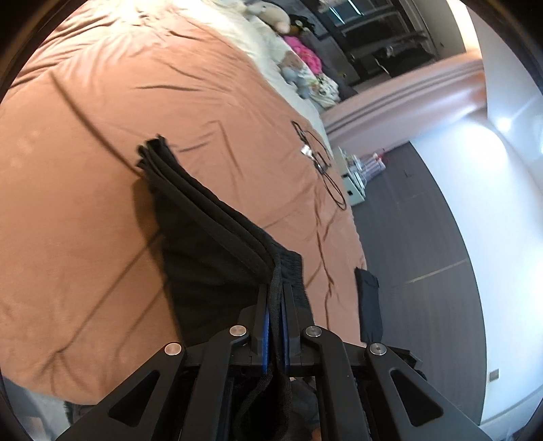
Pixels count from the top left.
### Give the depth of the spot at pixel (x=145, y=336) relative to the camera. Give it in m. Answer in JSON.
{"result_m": 0.160}

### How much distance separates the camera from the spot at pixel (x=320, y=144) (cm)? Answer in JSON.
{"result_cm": 94.0}

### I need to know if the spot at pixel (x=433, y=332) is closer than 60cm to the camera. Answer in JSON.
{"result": false}

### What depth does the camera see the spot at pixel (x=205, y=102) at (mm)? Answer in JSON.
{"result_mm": 369}

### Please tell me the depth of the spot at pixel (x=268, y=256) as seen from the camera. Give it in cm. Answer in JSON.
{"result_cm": 12.2}

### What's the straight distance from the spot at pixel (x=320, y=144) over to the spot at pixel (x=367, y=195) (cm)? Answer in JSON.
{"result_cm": 101.7}

